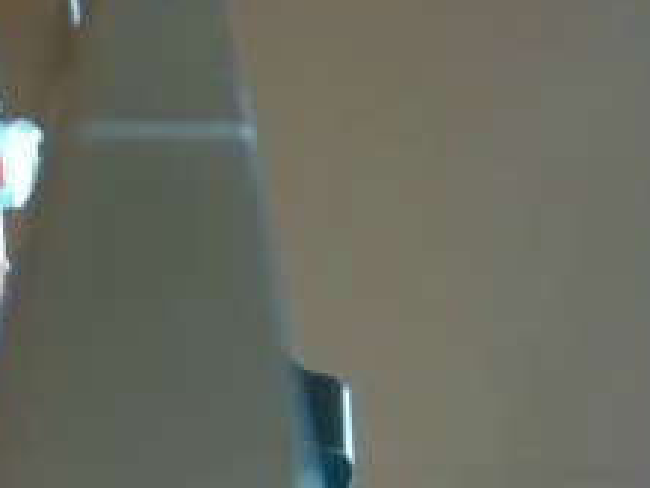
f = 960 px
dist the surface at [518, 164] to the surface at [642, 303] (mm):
195
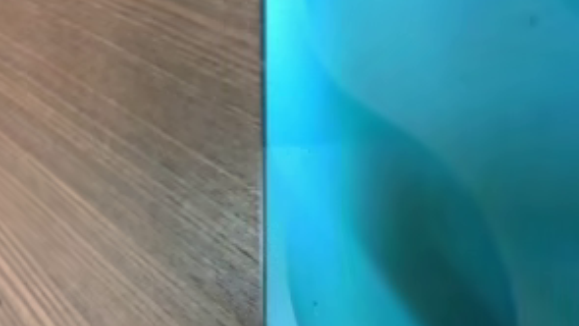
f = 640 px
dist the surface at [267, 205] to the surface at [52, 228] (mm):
109
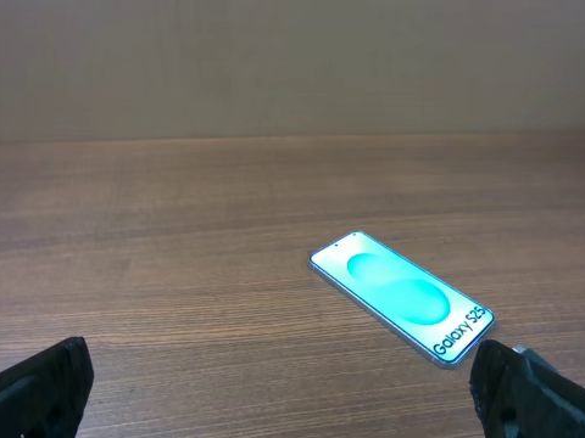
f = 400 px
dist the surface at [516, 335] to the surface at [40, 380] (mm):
320
